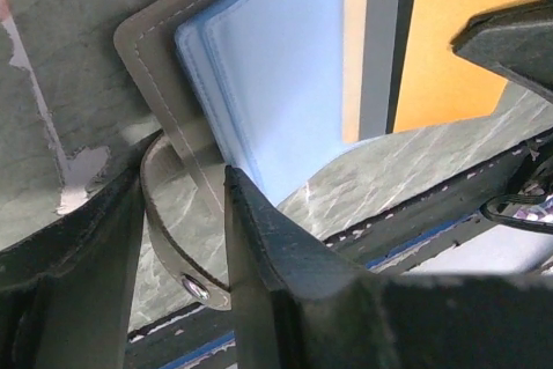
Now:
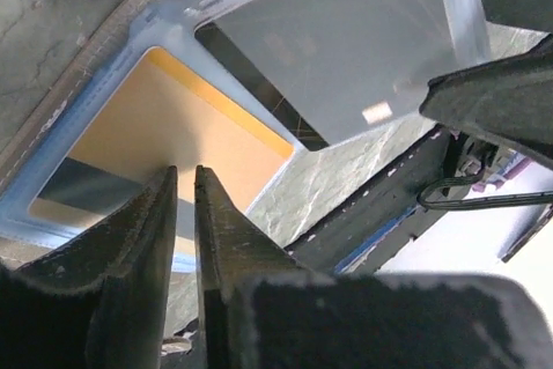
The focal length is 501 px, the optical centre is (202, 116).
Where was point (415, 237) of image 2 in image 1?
[458, 244]
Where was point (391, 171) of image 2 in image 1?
[470, 175]
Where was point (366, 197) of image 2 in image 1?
[443, 192]
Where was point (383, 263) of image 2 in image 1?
[424, 260]
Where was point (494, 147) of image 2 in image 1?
out of view
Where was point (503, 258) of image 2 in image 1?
hidden
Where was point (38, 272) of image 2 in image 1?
on the gripper
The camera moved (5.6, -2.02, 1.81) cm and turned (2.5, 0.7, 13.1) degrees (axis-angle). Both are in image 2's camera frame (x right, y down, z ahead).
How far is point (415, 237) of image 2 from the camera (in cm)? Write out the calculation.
Match in image 1: (458, 244)
Lens distortion: small
Corrected for the turn = (458, 244) rotated by (-2.5, -0.7, -13.1) degrees = (478, 205)
Shift in x = 478 - 415 = 63 px
Pixels from centre = 478 - 202 = 276 px
Depth = (focal length · move right - pixels from centre · move ahead) / shift = (501 · 5.6 - 276 · 1.81) / 63 = (2805.6 - 499.56) / 63 = 2306.04 / 63 = 36.6 cm
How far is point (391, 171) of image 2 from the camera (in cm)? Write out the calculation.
Match in image 1: (470, 175)
Lens distortion: small
Corrected for the turn = (470, 175) rotated by (-2.5, -0.7, -13.1) degrees = (472, 135)
Shift in x = 472 - 391 = 81 px
Pixels from centre = 472 - 202 = 270 px
Depth = (focal length · move right - pixels from centre · move ahead) / shift = (501 · 5.6 - 270 · 1.81) / 81 = (2805.6 - 488.7) / 81 = 2316.9 / 81 = 28.6 cm
